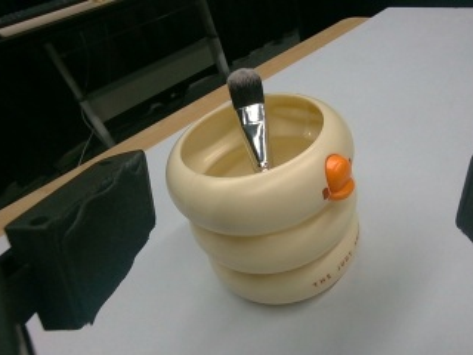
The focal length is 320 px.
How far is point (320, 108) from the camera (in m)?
0.174
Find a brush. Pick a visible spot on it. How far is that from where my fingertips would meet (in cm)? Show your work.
Where the fingertips would meet: pixel (311, 183), depth ≈ 11.2 cm
Brush: pixel (244, 79), depth ≈ 19.4 cm
Ahead = object depth - fingertip depth = 19.4 - 11.2 = 8.2 cm
Right of the fingertips ≈ -3.3 cm
Down from the fingertips ≈ -6.2 cm
Straight-line distance = √(ahead² + right² + down²) = √(8.2² + (-3.3)² + (-6.2)²) = 10.8 cm
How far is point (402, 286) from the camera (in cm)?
19.1
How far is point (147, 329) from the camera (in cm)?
20.3
